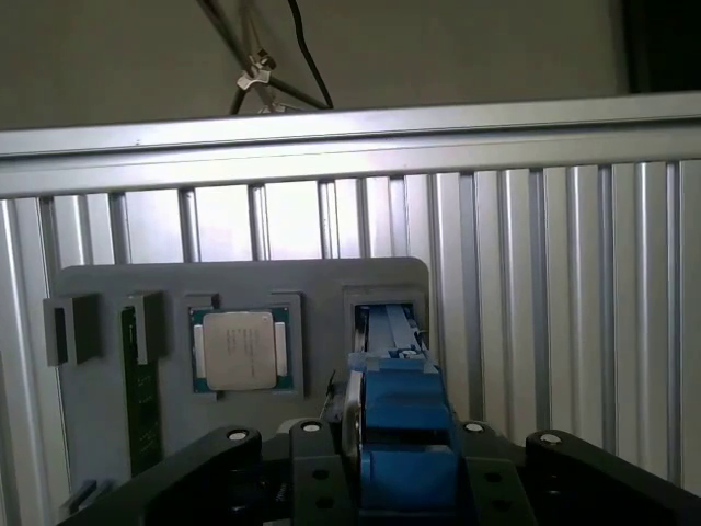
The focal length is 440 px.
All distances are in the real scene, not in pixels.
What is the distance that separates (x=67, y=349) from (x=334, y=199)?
0.523 ft

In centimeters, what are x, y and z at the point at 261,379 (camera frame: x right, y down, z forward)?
(-4.7, 5.9, 23.0)

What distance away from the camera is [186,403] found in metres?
0.240

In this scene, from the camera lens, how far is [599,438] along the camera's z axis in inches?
10.02

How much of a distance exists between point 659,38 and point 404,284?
1.088m

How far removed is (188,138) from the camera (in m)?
0.242

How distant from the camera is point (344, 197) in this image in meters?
0.246

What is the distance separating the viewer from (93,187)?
241mm

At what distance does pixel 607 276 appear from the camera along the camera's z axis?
0.253 meters

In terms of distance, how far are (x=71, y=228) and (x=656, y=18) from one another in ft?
3.988

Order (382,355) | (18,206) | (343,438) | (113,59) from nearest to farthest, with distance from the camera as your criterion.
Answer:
(343,438) < (382,355) < (18,206) < (113,59)

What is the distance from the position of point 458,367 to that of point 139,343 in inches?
6.91

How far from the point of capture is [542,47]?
1.042m

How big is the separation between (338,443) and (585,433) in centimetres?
21.1

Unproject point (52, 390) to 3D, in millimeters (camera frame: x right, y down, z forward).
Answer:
(-171, 70, 247)

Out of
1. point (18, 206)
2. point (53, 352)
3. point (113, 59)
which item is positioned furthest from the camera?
point (113, 59)

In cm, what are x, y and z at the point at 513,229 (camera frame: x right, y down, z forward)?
(9.4, -2.3, 25.0)

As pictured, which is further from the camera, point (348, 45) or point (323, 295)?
point (348, 45)

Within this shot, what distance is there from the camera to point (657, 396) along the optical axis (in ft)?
0.837

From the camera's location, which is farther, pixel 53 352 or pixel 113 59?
pixel 113 59

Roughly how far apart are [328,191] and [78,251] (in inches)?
5.73

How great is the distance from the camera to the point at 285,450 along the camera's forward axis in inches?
4.09

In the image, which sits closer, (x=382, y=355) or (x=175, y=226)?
(x=382, y=355)
